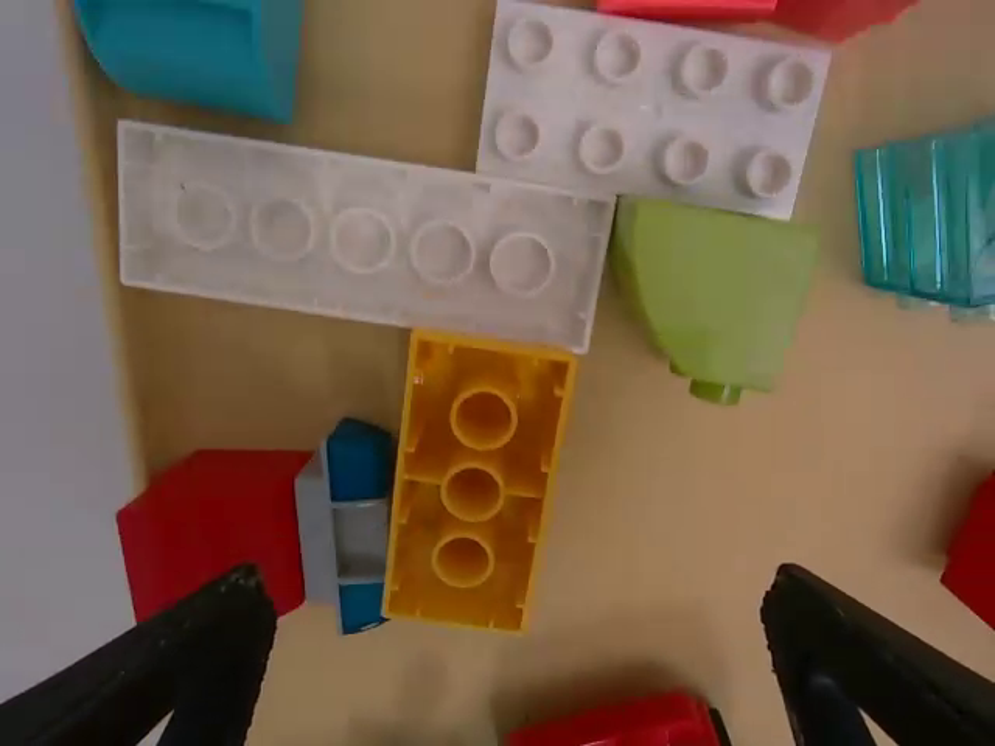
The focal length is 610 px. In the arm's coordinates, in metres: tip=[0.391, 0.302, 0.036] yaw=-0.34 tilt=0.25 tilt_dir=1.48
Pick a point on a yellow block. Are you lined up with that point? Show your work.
Yellow block: at (485, 400)
Where the gripper would land: (523, 506)
Gap right in the image ≈ -0.009 m
Gap up in the image ≈ 0.022 m
Image right, in the arm's axes = (cos(yaw), sin(yaw)) = (cos(-0.34), sin(-0.34)) = (0.943, -0.333)
Image up, in the arm's axes = (-sin(yaw), cos(yaw)) = (0.333, 0.943)
Move = gap right × image right + gap up × image up = -0.009 × (0.943, -0.333) + 0.022 × (0.333, 0.943) = (-0.001, 0.024) m
Target = tip + move = (0.391, 0.302) + (-0.001, 0.024) = (0.390, 0.326) m
Length of the move = √((-0.001)² + 0.024²) = 0.024 m
Lined up (within 0.02 m)? 0.024 ≥ 0.02, so no
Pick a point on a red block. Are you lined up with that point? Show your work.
Red block: at (219, 512)
Where the gripper would land: (523, 506)
Gap right in the image ≈ -0.064 m
Gap up in the image ≈ 0.000 m
Image right, in the arm's axes = (cos(yaw), sin(yaw)) = (cos(-0.34), sin(-0.34)) = (0.943, -0.333)
Image up, in the arm's axes = (-sin(yaw), cos(yaw)) = (0.333, 0.943)
Move = gap right × image right + gap up × image up = -0.064 × (0.943, -0.333) + 0.000 × (0.333, 0.943) = (-0.060, 0.021) m
Target = tip + move = (0.391, 0.302) + (-0.060, 0.021) = (0.331, 0.323) m
Length of the move = √((-0.060)² + 0.021²) = 0.064 m
Lined up (within 0.02 m)? 0.064 ≥ 0.02, so no
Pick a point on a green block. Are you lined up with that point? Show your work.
Green block: at (717, 280)
Where the gripper would land: (523, 506)
Gap right in the image ≈ 0.033 m
Gap up in the image ≈ 0.048 m
Image right, in the arm's axes = (cos(yaw), sin(yaw)) = (cos(-0.34), sin(-0.34)) = (0.943, -0.333)
Image up, in the arm's axes = (-sin(yaw), cos(yaw)) = (0.333, 0.943)
Move = gap right × image right + gap up × image up = 0.033 × (0.943, -0.333) + 0.048 × (0.333, 0.943) = (0.047, 0.034) m
Target = tip + move = (0.391, 0.302) + (0.047, 0.034) = (0.438, 0.336) m
Length of the move = √(0.047² + 0.034²) = 0.058 m
Lined up (within 0.02 m)? 0.058 ≥ 0.02, so no
